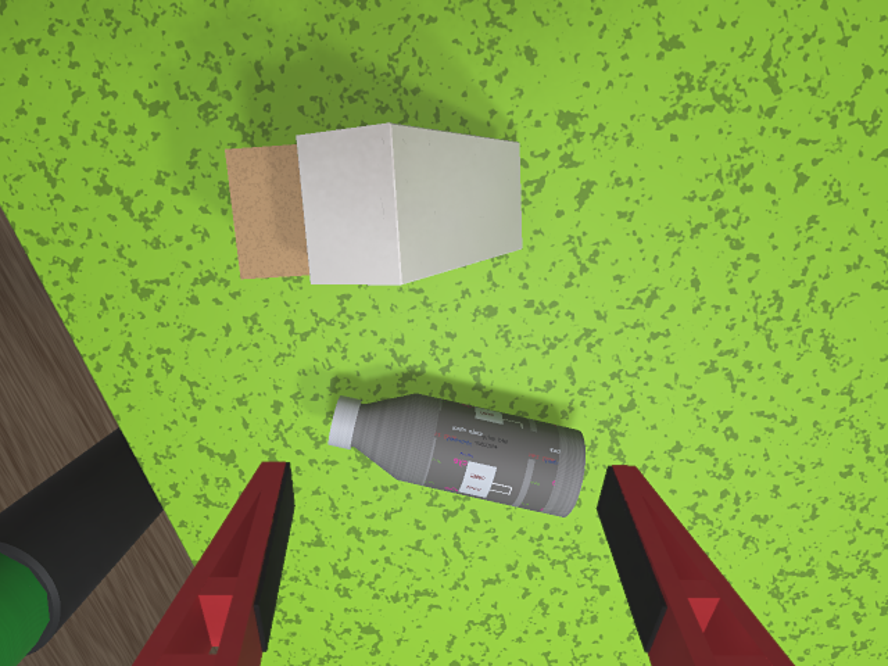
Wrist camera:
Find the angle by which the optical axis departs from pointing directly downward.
12°.

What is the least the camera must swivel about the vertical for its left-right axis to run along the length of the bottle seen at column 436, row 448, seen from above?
13°.

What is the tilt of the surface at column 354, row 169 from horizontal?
27°.

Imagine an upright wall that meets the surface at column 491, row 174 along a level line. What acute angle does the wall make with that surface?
27°.

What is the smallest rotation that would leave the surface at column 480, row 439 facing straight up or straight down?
38°.

